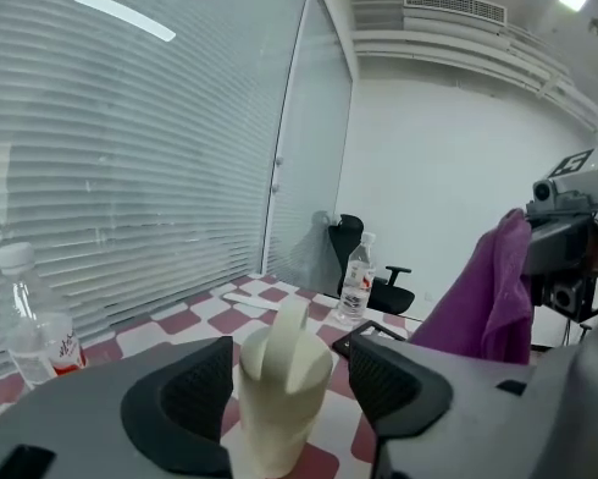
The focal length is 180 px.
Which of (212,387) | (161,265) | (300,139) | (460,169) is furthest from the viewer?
(460,169)

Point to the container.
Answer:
(276,424)

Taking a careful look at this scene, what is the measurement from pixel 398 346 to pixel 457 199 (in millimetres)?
2023

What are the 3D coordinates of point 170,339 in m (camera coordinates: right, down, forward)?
(-0.247, 0.190, 0.282)

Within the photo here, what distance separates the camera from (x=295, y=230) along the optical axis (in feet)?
3.29

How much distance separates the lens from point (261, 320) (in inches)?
15.89

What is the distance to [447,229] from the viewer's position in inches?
58.23

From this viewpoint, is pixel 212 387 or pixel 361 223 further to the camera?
pixel 361 223

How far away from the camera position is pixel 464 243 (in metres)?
1.43

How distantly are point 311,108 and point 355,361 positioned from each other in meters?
1.11

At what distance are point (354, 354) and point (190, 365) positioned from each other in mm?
73

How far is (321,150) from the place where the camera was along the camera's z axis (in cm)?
112.7

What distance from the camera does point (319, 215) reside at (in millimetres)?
1330

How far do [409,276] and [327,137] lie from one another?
1.47 m

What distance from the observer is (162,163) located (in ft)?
1.08

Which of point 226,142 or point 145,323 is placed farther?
point 226,142

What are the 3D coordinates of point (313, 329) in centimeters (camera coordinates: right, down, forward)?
(3.3, 20.8, 39.7)

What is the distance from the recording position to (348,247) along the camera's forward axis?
1.62m
